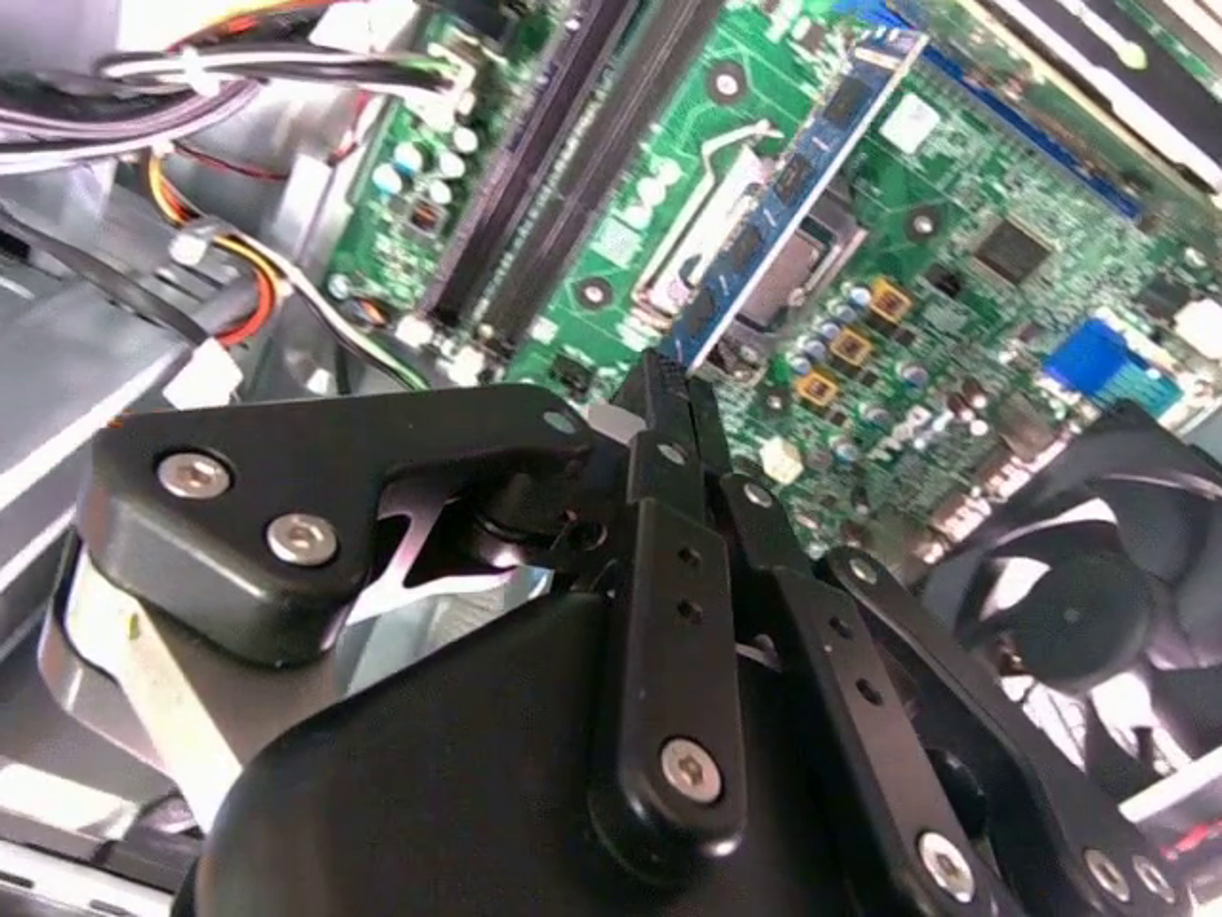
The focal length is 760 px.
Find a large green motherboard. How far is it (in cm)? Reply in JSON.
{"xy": [990, 277], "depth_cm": 24.3}
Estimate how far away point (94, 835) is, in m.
0.189
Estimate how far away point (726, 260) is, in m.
0.188
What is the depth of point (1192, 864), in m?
0.155
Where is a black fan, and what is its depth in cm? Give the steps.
Pixel: (1114, 526)
Edges: (1057, 691), (1183, 446)
Span in pixels = √((1183 − 1057)² + (691 − 446)²) = 276 px
Real span ≈ 6.9 cm
Distance from the camera = focal length × real span ÷ span in pixels = 760 × 6.9 ÷ 276 = 19.0 cm
